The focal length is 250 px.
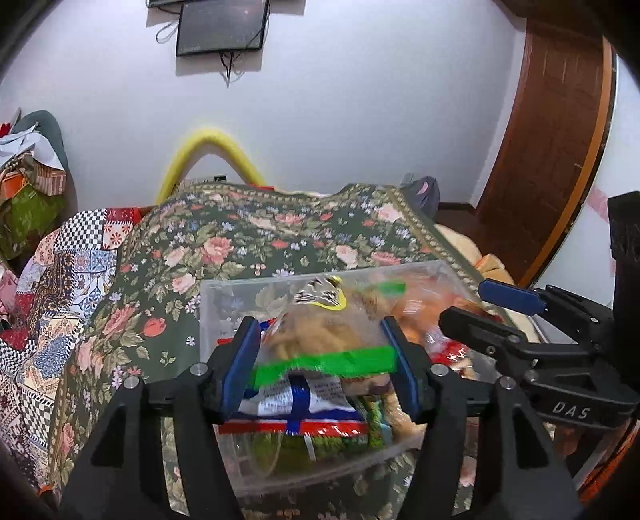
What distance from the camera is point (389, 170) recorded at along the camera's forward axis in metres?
1.502

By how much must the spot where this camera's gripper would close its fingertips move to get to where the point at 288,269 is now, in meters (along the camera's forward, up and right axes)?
(0.177, 0.022, -0.041)

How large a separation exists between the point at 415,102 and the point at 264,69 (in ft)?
2.954

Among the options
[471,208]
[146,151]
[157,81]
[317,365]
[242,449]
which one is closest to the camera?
[317,365]

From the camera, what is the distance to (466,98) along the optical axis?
1.223m

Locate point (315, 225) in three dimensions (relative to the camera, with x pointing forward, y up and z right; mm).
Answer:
(470, 63, -9)

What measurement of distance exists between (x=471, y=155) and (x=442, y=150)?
365 millimetres

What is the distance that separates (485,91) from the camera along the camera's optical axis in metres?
1.196

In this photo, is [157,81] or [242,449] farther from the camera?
[157,81]

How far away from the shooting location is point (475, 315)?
0.366 ft

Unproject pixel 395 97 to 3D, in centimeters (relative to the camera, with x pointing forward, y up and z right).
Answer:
(115.1, 92.7, 43.3)

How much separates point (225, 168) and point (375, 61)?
996 mm

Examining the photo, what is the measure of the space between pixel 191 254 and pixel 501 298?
355 millimetres

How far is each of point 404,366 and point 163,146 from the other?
4.396 feet

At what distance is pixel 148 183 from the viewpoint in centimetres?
103.9

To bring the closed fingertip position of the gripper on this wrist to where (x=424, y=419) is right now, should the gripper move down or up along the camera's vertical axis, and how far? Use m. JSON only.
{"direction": "down", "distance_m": 0.018}

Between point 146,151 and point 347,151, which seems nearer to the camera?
point 146,151

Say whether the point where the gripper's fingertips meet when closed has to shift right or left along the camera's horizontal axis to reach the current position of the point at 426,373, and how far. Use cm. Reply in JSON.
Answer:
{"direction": "right", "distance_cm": 3.8}

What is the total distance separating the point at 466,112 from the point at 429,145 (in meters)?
0.433

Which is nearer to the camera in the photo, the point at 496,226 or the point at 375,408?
the point at 375,408

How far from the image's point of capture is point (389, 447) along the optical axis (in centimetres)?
11.5

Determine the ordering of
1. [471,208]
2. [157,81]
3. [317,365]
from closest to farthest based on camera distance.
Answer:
1. [317,365]
2. [157,81]
3. [471,208]

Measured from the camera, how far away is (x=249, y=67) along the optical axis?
851mm

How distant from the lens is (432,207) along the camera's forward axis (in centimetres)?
138.3

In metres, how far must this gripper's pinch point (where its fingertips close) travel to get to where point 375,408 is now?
0.087

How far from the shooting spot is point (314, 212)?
53.3 cm

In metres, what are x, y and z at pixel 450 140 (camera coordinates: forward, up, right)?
(1.447, 0.854, 0.934)
